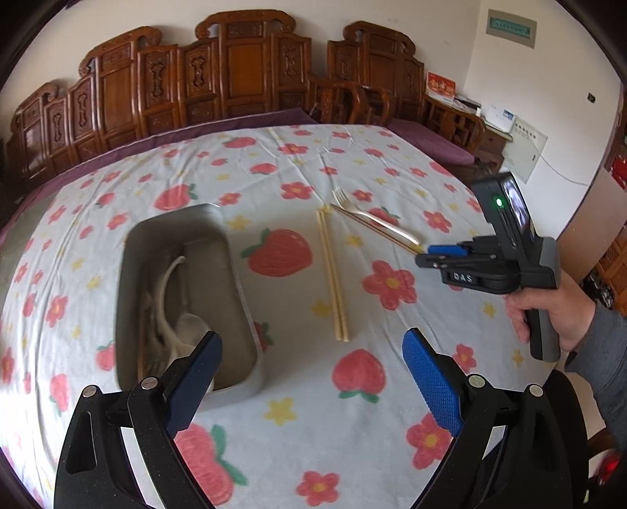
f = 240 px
the spot at pixel (244, 175) rearward offset from the spot at pixel (256, 445) = 25.0cm.
closest to lens, the spot at pixel (281, 316) or the spot at pixel (471, 91) = The spot at pixel (281, 316).
closest to lens, the spot at pixel (370, 235) or the spot at pixel (230, 275) = The spot at pixel (230, 275).
the spot at pixel (399, 313)–the spot at pixel (244, 175) distance = 34.3cm.
depth of the spot at pixel (399, 313) = 24.6cm.
the spot at pixel (256, 445) ↔ the spot at pixel (370, 235) distance = 28.2cm.
